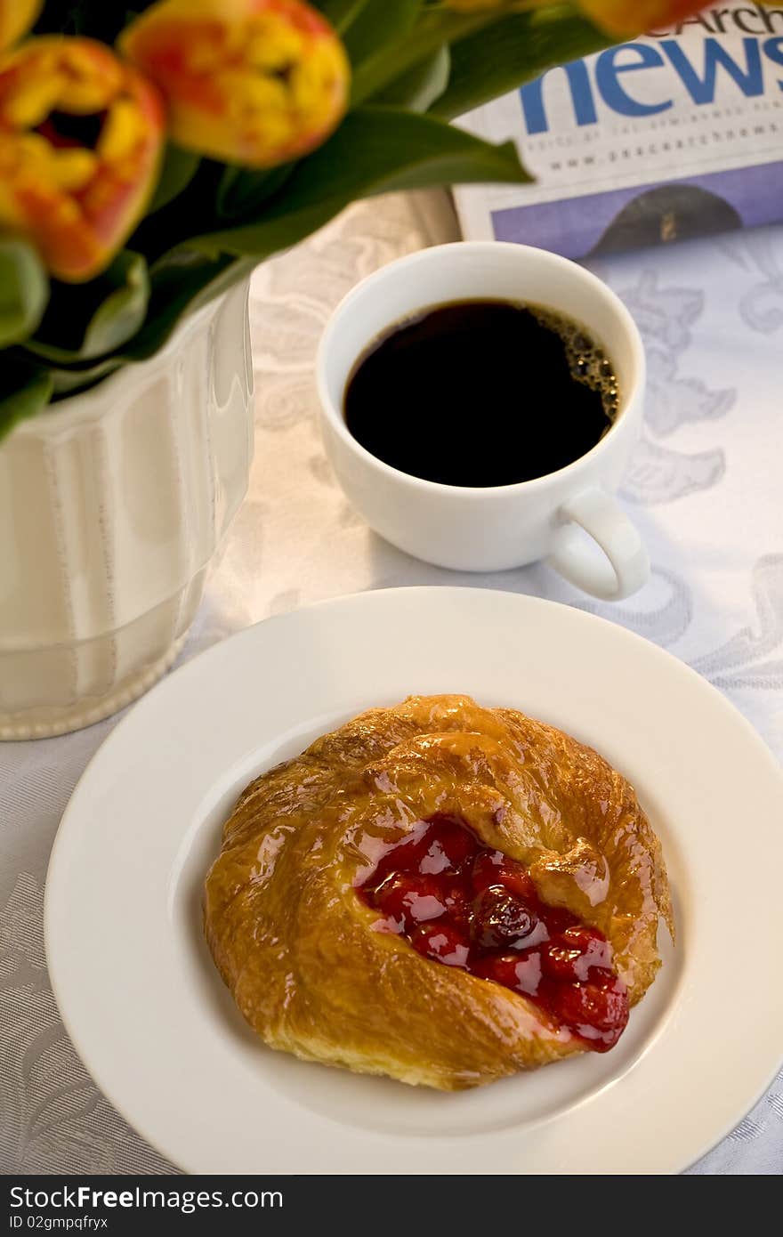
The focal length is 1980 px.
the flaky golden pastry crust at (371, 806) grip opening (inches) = 4.4
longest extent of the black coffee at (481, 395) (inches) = 3.1
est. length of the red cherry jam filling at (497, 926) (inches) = 2.8
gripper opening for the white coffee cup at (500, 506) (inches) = 3.7
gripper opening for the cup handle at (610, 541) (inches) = 1.0
